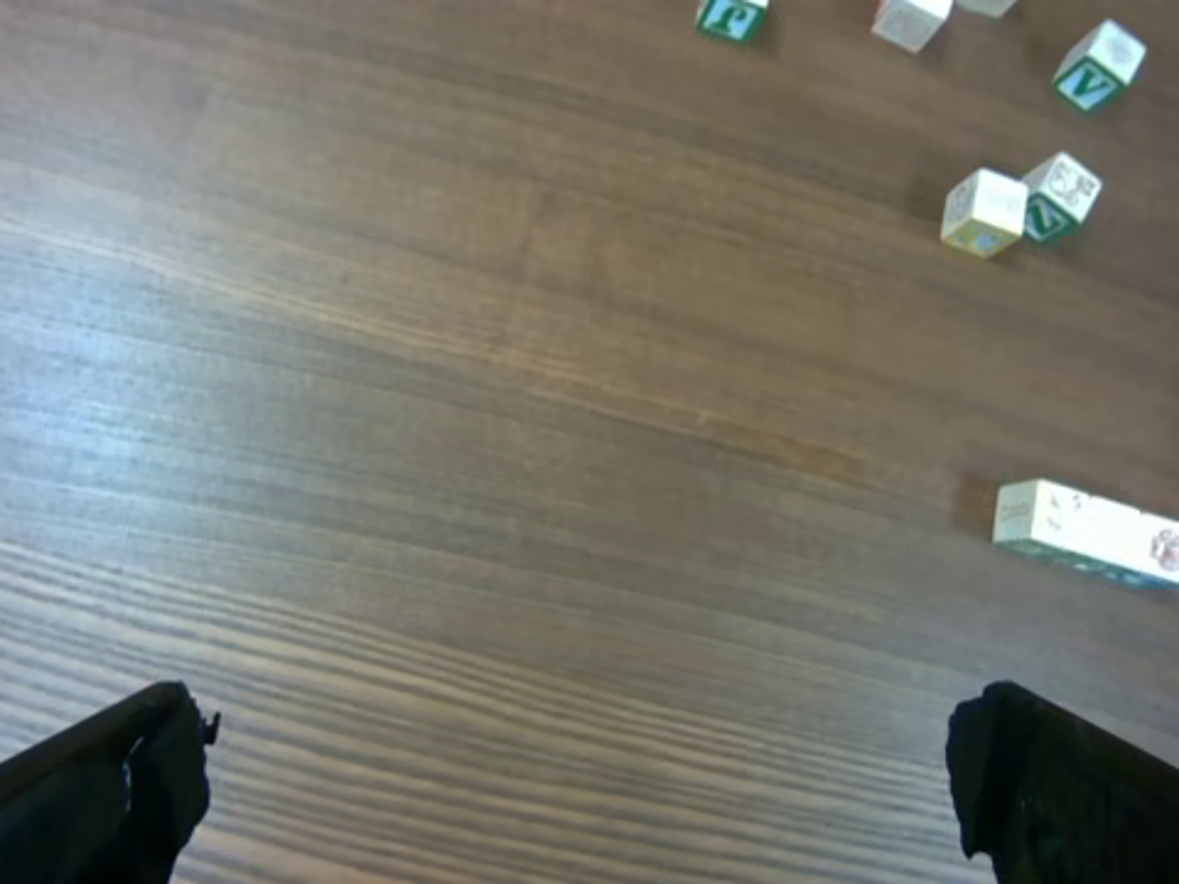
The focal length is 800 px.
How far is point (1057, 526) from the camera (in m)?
0.379
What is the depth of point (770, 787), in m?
0.357
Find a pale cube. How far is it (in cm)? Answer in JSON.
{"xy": [1062, 182], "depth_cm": 42.1}
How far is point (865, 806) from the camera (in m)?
0.363
